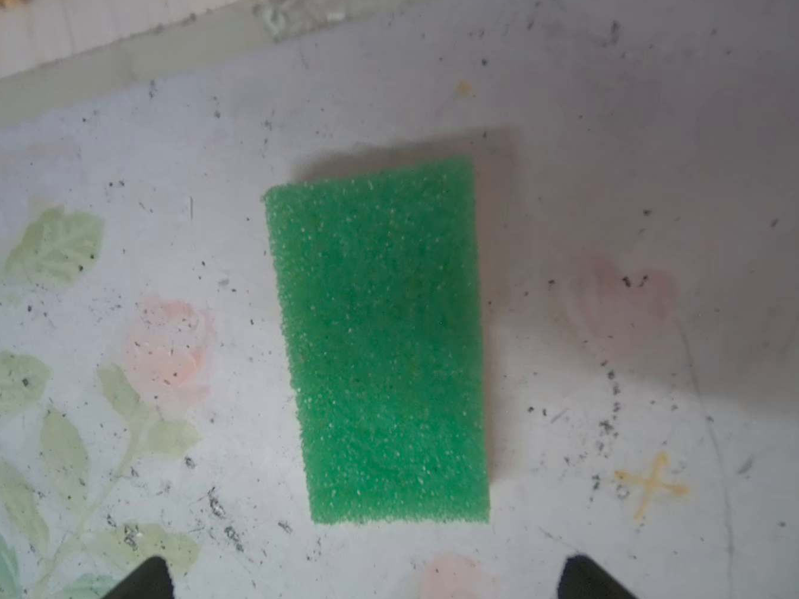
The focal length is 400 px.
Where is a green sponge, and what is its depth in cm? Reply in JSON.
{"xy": [374, 237], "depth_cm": 12.9}
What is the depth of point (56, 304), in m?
0.175
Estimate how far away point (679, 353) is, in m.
0.140
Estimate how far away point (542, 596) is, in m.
0.166
